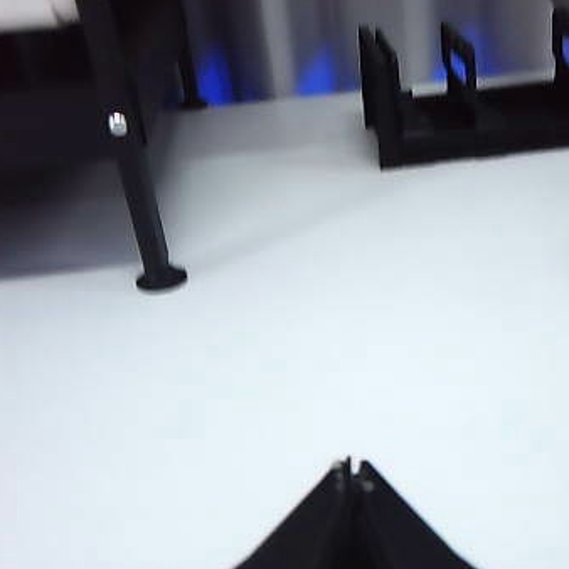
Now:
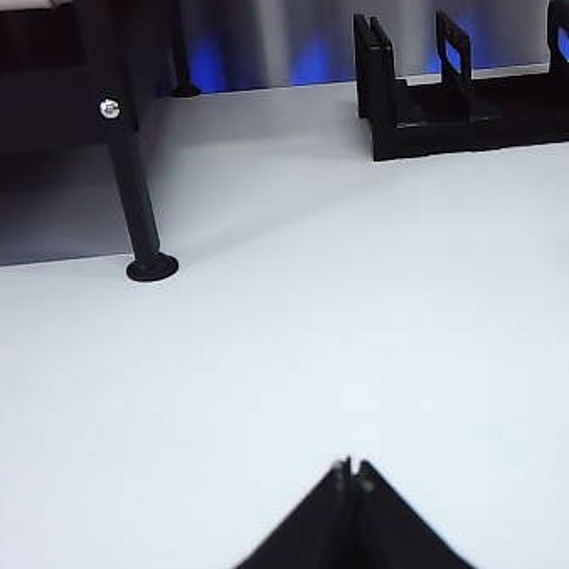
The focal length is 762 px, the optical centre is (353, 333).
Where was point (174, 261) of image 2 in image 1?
[183, 272]
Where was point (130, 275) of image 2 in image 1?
[139, 286]
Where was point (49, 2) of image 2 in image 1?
[58, 22]
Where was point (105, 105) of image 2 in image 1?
[113, 120]
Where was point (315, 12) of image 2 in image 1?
[320, 25]
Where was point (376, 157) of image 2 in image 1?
[382, 166]
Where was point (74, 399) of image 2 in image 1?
[85, 411]
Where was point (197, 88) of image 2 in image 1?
[204, 101]
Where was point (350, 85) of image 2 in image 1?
[356, 95]
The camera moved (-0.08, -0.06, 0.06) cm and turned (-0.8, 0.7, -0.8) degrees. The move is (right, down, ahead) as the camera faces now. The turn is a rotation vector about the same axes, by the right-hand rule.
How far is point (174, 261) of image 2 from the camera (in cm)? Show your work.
In image 1: (183, 272)
Lens distortion: small
Corrected for the turn = (183, 272) rotated by (0.8, -0.7, 0.8) degrees = (174, 259)
Disparity in y = 259 − 261 = -2 px, too small to triangulate
Depth by eye ≈ 43.1 cm
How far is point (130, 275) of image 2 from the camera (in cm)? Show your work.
In image 1: (139, 286)
Lens distortion: small
Corrected for the turn = (139, 286) rotated by (0.8, -0.7, 0.8) degrees = (129, 272)
Disparity in y = 272 − 275 = -3 px, too small to triangulate
Depth by eye ≈ 42.2 cm
